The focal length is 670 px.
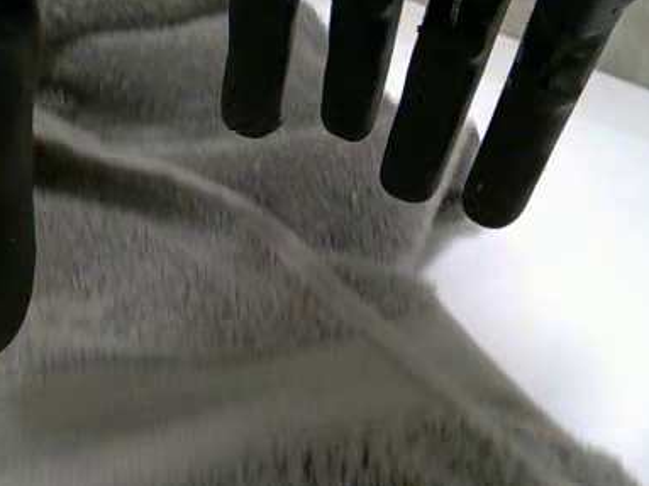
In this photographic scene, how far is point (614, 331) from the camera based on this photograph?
280mm

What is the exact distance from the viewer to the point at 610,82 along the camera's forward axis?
0.646 metres

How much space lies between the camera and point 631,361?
0.870ft

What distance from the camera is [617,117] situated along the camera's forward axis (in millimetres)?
556

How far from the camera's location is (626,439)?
226 millimetres

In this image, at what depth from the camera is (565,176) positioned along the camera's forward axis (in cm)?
41.9

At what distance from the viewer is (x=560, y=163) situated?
17.22 inches

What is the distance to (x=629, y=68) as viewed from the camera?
0.660 metres

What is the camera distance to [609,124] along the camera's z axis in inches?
21.12
